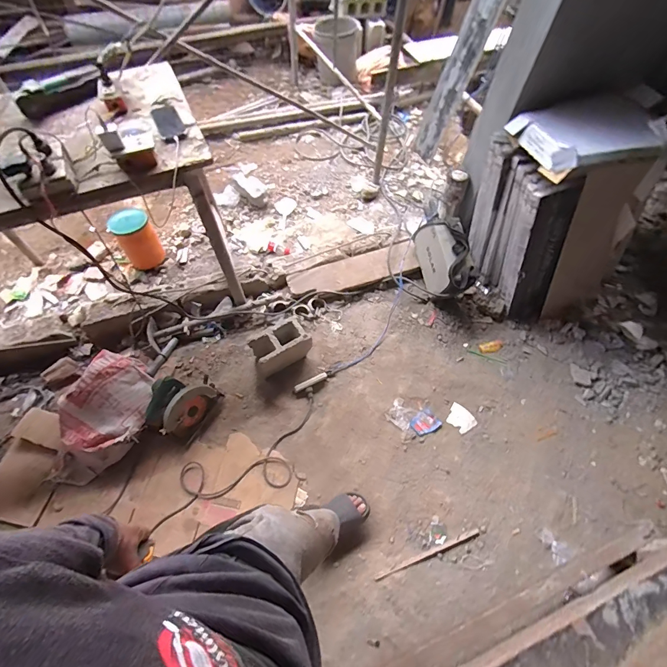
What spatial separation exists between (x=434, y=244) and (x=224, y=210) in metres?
1.18

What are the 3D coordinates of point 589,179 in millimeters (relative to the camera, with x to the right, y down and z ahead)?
(957, -576, 1374)

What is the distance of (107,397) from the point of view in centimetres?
137.4

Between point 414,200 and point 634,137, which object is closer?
point 634,137

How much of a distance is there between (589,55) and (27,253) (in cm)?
259.9

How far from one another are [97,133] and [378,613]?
1657 millimetres

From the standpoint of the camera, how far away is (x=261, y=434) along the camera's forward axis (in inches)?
57.69

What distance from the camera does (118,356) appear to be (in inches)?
57.63

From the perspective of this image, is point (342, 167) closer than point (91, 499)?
No

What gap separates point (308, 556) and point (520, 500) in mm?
1006

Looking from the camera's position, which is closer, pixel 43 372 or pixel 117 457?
pixel 117 457

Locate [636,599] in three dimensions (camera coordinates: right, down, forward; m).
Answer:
(0.682, 0.600, 0.831)

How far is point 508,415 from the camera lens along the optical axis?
1.54 m

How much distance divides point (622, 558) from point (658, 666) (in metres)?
0.42

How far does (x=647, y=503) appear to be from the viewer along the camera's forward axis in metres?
1.40

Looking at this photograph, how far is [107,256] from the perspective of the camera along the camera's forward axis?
186.7 centimetres

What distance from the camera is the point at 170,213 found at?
2.09 metres

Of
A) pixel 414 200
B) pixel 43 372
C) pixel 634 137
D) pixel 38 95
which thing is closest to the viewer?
pixel 38 95

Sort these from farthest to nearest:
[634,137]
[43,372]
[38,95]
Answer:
[43,372]
[634,137]
[38,95]

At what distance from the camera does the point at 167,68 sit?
1.35 m

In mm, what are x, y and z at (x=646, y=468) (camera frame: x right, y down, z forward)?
(1247, 537, 1466)

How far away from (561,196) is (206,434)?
1672 mm

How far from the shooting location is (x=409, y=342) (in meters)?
1.70
